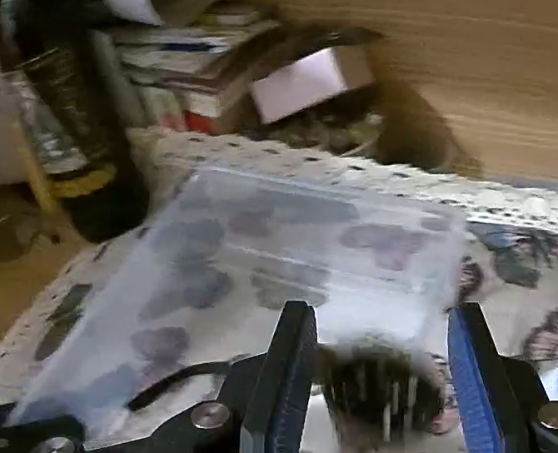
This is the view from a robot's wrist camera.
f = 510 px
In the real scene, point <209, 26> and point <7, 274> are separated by 27 centimetres, point to point.
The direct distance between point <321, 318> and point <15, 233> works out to 32 centimetres.
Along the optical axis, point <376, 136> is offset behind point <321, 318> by 7 centimetres.
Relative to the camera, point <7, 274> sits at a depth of 41 centimetres.
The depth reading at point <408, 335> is 29 centimetres.
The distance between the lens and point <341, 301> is 32 centimetres.
